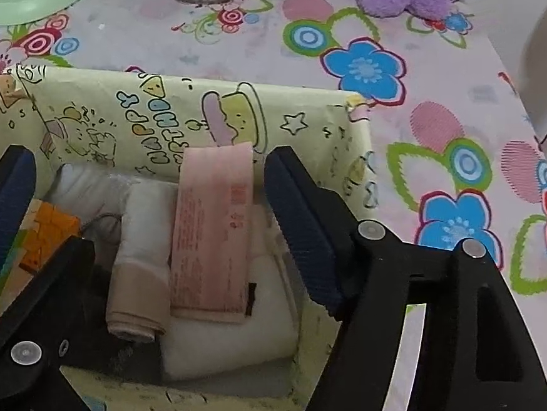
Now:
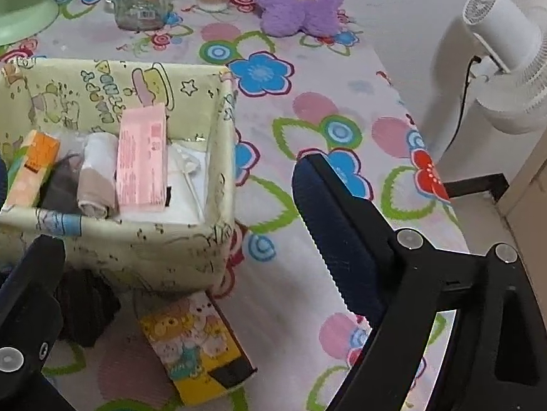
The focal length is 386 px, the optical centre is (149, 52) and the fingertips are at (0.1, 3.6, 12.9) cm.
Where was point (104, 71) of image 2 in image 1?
[155, 93]
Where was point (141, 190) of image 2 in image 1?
[209, 288]
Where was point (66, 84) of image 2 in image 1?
[94, 110]
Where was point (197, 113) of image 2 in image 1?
[303, 159]
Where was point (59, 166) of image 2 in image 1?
[84, 233]
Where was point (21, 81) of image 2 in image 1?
[26, 101]
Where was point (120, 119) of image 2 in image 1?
[180, 162]
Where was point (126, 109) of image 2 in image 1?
[190, 149]
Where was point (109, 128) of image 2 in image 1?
[163, 171]
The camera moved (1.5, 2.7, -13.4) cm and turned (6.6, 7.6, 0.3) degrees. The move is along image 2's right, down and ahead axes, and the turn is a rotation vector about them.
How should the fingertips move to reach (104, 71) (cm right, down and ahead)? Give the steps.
Match in image 1: (155, 93)
Lens distortion: small
Corrected for the turn = (155, 93) rotated by (-6.6, -7.6, -0.3) degrees = (103, 139)
Parallax in y = 139 - 71 = 68 px
Pixels from centre = 139 - 52 = 87 px
Depth = (focal length · move down - pixels from centre · move ahead) / parallax = (386 · 2.7 - 87 · (-13.4)) / 68 = (1042.2 - (-1165.8)) / 68 = 2208 / 68 = 32.5 cm
Right of the camera = (x - centre x) · depth / focal length = (104 - 149) · 32.5 / 386 = -3.8 cm
Down from the camera = (y - centre y) · depth / focal length = (71 - 52) · 32.5 / 386 = 1.6 cm
From the fingertips = (right, down, depth) - fingertips = (-3.8, 1.6, 32.5) - (0.1, 3.6, 12.9) = (-3.9, -2.0, 19.6) cm
Between the fingers? no
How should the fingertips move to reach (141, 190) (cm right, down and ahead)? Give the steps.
Match in image 1: (209, 288)
Lens distortion: too large to triangulate
Estimated depth ≈ 28.4 cm
Right of the camera ≈ -0.6 cm
Down from the camera ≈ 10.6 cm
From the fingertips = (right, down, depth) - fingertips = (-0.6, 10.6, 28.4) - (0.1, 3.6, 12.9) = (-0.7, 7.0, 15.5) cm
Between the fingers? no
